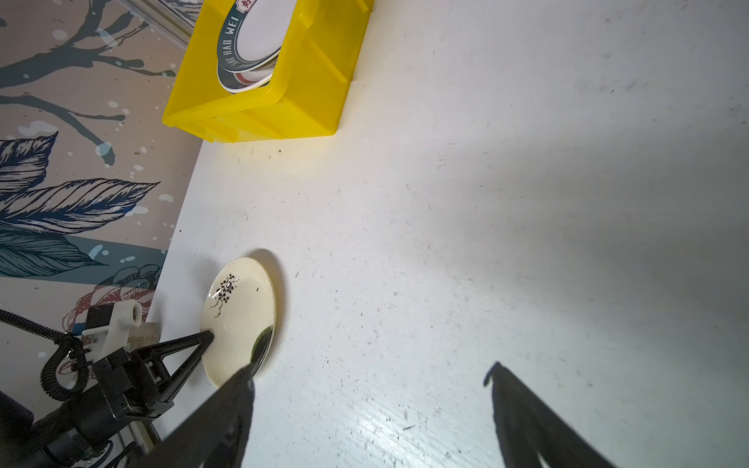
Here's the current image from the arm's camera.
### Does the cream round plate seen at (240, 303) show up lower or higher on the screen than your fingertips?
Higher.

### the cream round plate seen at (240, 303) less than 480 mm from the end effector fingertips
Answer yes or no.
Yes.

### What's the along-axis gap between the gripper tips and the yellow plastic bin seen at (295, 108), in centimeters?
24.6 cm.

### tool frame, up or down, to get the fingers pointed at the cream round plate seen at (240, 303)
Down.

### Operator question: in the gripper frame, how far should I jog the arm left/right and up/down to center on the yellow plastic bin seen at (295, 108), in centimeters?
Left: 8.0 cm; up: 7.0 cm.

